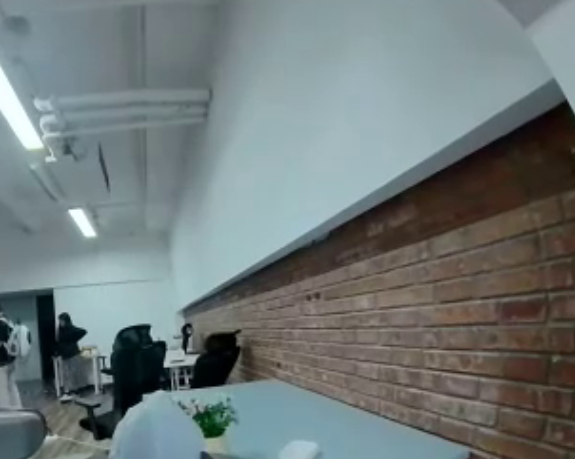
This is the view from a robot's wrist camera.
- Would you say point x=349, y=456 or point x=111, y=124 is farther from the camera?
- Point x=111, y=124.
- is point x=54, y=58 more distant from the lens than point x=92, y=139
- Nope.
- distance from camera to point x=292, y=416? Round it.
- Around 1.0 m.
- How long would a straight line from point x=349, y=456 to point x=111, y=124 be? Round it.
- Around 2.5 m.
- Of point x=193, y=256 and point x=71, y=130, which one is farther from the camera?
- Point x=193, y=256.
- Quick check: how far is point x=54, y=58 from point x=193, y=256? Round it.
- Around 2.4 m.
